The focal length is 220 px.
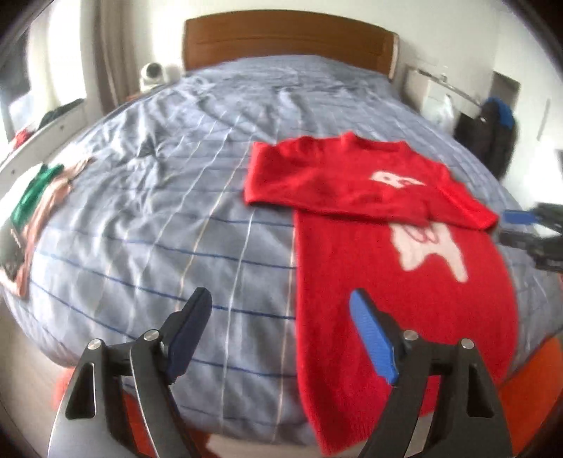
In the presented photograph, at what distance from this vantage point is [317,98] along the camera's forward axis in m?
0.703

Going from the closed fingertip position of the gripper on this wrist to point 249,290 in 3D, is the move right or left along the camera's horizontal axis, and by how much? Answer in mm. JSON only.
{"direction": "left", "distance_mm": 26}

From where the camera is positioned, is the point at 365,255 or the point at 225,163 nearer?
the point at 365,255

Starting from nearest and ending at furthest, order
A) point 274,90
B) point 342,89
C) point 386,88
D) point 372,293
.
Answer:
point 372,293 < point 274,90 < point 342,89 < point 386,88

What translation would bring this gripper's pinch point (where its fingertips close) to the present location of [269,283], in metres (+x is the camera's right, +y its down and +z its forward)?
(-0.009, 0.010, 0.061)

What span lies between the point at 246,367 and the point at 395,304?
0.145m

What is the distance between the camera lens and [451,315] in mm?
168

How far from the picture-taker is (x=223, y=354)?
0.508 ft

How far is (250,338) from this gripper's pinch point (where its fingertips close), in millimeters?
65

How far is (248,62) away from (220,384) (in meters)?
1.630

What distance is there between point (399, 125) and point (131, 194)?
0.737 m

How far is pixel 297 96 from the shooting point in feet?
2.223

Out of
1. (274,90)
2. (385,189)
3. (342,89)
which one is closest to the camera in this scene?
(385,189)

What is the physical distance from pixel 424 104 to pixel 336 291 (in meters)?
1.795

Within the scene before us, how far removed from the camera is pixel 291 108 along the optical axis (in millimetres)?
536

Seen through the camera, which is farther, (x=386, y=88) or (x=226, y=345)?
(x=386, y=88)

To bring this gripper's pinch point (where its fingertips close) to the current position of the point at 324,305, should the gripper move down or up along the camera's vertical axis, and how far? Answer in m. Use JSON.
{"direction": "down", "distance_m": 0.027}

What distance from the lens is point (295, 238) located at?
0.747 feet

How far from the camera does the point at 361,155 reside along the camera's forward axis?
0.366 m

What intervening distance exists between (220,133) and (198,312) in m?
0.400

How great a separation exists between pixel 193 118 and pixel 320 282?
1.666 ft

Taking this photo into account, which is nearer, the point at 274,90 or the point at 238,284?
the point at 238,284

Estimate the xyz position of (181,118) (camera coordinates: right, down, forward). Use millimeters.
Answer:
(-262, -306, 478)

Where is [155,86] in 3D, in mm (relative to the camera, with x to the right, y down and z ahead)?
(-1123, -1331, 1395)

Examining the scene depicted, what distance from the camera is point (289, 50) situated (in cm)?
123.3

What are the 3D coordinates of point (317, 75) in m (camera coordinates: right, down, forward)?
(0.227, -0.945, 1.039)

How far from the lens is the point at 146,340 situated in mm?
64
